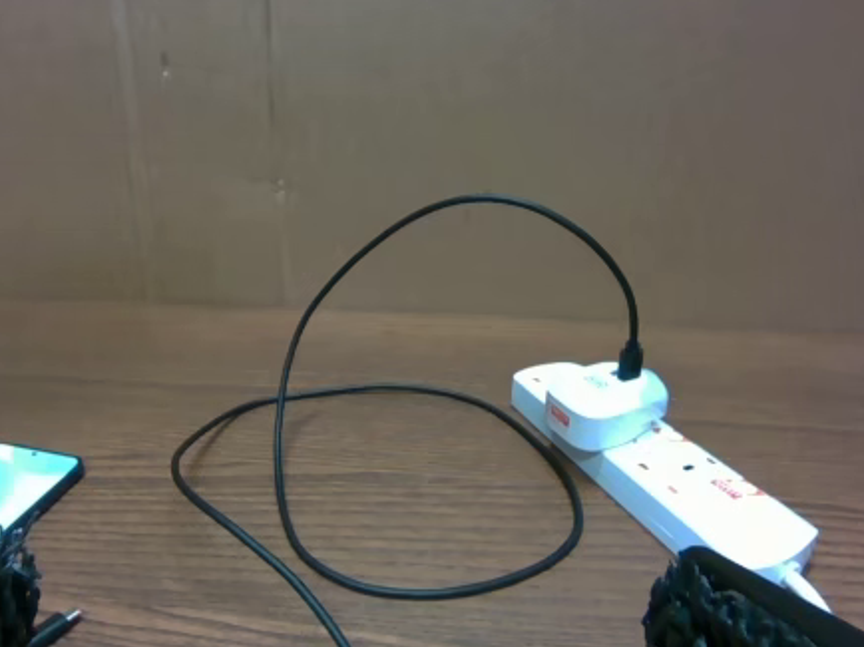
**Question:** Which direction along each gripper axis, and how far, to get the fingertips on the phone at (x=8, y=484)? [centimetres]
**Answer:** 21.4 to the left, 17.0 down, 24.6 forward

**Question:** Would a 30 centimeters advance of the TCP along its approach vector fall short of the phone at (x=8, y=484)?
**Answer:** No.

